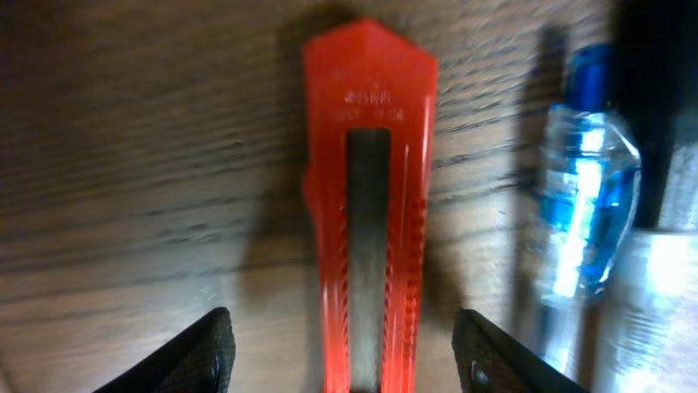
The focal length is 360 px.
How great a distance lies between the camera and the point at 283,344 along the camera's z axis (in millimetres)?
108

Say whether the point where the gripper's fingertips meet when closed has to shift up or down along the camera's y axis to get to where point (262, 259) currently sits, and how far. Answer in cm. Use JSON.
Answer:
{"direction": "up", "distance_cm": 1.8}

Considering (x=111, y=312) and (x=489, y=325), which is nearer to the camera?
(x=489, y=325)

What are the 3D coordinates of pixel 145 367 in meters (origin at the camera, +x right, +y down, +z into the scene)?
(-0.036, 0.031, 0.062)

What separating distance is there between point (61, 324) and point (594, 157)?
0.156 metres

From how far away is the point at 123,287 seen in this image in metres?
0.103

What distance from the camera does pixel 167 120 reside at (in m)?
0.080

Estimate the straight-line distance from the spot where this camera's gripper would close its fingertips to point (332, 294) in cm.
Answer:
1.7

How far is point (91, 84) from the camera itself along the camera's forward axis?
0.078 m

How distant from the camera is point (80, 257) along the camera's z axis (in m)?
0.099

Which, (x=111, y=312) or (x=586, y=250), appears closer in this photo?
(x=586, y=250)

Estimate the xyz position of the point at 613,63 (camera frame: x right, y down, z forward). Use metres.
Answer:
(0.051, -0.025, 0.067)

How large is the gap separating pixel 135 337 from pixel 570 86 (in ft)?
0.450

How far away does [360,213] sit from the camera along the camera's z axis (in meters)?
0.077

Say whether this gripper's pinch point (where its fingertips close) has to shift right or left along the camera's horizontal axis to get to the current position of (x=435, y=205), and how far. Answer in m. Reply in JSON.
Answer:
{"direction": "right", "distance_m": 0.021}

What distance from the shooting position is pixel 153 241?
3.74 inches

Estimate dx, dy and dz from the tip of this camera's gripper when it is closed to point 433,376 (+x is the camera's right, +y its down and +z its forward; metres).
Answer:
(0.027, 0.021, 0.015)

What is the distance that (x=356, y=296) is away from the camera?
85 mm

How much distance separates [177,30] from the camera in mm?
71

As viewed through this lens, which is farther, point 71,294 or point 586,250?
point 71,294

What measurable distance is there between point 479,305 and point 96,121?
106mm

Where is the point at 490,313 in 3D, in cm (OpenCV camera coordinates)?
(4.0, 3.3, 9.7)

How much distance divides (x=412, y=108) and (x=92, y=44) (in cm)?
6.8

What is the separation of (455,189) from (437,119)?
0.017 meters

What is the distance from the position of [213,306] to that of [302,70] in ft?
0.237
